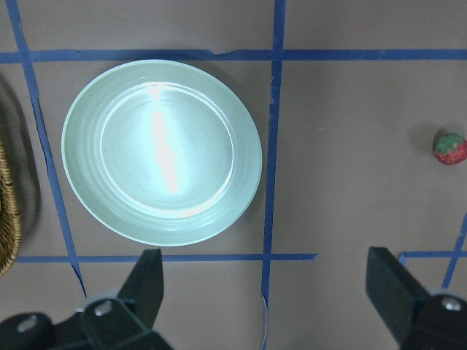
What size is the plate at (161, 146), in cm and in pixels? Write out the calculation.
True size ≈ 19.4 cm
Edge pixels: (62, 152), (260, 152)
Size in pixels = 260 − 62 = 198 px
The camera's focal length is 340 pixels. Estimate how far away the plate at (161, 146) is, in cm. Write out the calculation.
Distance from the camera = focal length × true size / size in pixels = 340 × 19.4 / 198 = 33.3 cm
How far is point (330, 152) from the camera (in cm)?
36.5
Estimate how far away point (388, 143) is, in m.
0.362
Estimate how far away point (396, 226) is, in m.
0.407
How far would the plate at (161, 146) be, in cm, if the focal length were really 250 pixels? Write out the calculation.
Distance from the camera = focal length × true size / size in pixels = 250 × 19.4 / 198 = 24.5 cm
